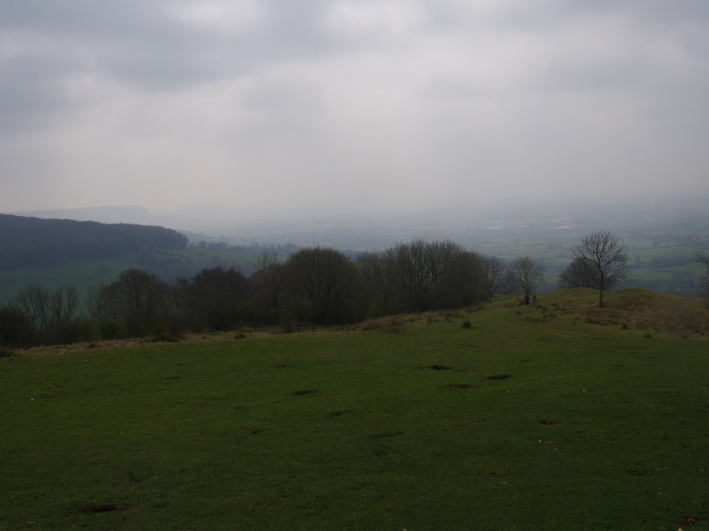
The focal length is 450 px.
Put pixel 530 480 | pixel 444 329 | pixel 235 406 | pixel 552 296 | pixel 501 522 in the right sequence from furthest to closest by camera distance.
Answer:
pixel 552 296, pixel 444 329, pixel 235 406, pixel 530 480, pixel 501 522

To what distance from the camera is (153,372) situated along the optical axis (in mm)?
19469

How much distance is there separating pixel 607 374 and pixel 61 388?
20.1m

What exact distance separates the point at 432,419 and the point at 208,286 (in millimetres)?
53297

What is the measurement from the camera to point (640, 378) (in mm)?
15398

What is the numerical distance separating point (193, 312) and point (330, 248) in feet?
63.7

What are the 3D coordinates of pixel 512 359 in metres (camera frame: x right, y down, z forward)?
(7.04, 4.20, 20.09)

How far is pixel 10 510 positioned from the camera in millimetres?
7367

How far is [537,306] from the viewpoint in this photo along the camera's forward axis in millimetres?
43719

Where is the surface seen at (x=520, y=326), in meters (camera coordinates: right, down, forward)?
(12.03, 4.46, 32.72)

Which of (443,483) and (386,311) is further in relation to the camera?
(386,311)

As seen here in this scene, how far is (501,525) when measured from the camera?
6.60 meters

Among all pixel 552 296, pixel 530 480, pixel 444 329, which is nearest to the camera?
pixel 530 480

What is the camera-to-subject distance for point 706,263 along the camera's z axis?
52156 mm

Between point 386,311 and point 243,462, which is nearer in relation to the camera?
point 243,462

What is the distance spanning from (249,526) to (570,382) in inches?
479

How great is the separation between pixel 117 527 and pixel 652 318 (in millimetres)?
38900

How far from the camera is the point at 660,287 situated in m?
76.2

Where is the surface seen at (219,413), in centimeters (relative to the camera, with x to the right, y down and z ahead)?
(-399, 437, 1332)

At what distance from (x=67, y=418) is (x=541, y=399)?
13.8 m

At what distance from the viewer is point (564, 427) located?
10.8m

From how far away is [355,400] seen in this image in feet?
46.2
